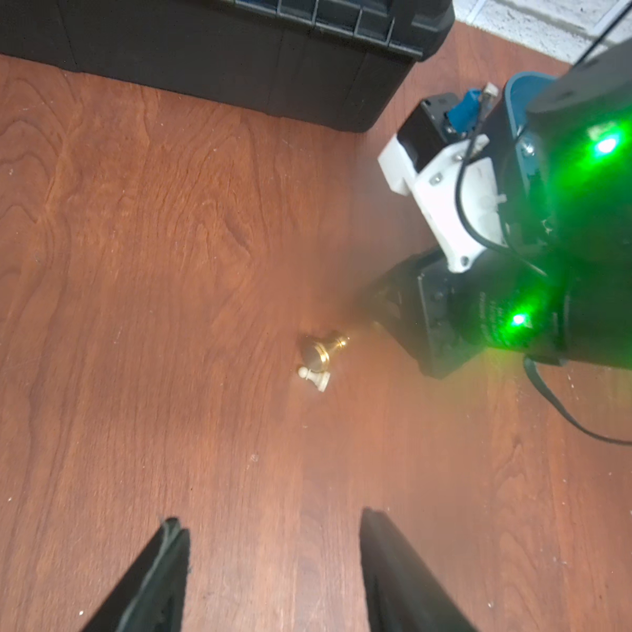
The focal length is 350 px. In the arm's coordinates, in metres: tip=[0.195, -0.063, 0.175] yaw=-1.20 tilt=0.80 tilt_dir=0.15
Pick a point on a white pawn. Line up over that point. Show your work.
White pawn: pixel (319, 378)
Going straight down, the gripper lands at: (227, 468)
Error right in the picture ≈ 0.071 m
Error up in the picture ≈ 0.063 m
Picture right, in the arm's axes = (cos(yaw), sin(yaw)) = (cos(-1.20), sin(-1.20)) = (0.362, -0.932)
Picture up, in the arm's axes = (-sin(yaw), cos(yaw)) = (0.932, 0.362)
Move = error right * picture right + error up * picture up = 0.071 * (0.362, -0.932) + 0.063 * (0.932, 0.362) = (0.084, -0.043) m
Goal = tip + move = (0.195, -0.063) + (0.084, -0.043) = (0.279, -0.106) m
Length of the move = sqrt(0.084^2 + (-0.043)^2) = 0.094 m
Lined up before the move (within 0.02 m)? 0.094 >= 0.02, so no
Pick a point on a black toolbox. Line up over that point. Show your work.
Black toolbox: pixel (308, 60)
Going straight down, the gripper lands at: (227, 468)
Error right in the picture ≈ 0.050 m
Error up in the picture ≈ 0.305 m
Picture right, in the arm's axes = (cos(yaw), sin(yaw)) = (cos(-1.20), sin(-1.20)) = (0.362, -0.932)
Picture up, in the arm's axes = (-sin(yaw), cos(yaw)) = (0.932, 0.362)
Move = error right * picture right + error up * picture up = 0.050 * (0.362, -0.932) + 0.305 * (0.932, 0.362) = (0.302, 0.064) m
Goal = tip + move = (0.195, -0.063) + (0.302, 0.064) = (0.497, 0.001) m
Length of the move = sqrt(0.302^2 + 0.064^2) = 0.309 m
Lined up before the move (within 0.02 m)? 0.309 >= 0.02, so no
